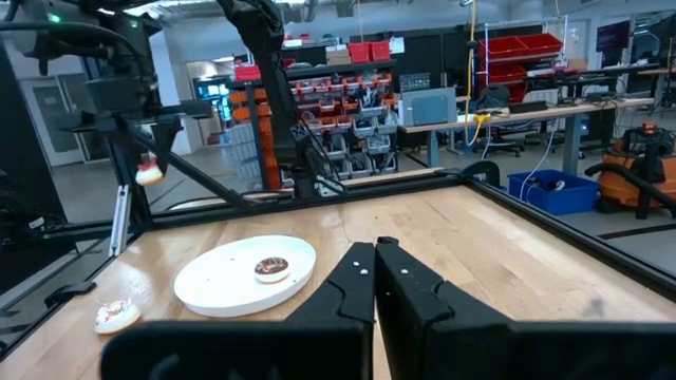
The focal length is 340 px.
- what sideways move puts the gripper in line with the white plate at x=219, y=289?
[1] 0.174 m to the right
[2] 0.174 m to the left
- 2
- From where this photo was taken, how far away is the white plate at x=219, y=289?
[1] 0.462 m
[2] 0.115 m
[3] 0.231 m
- 1
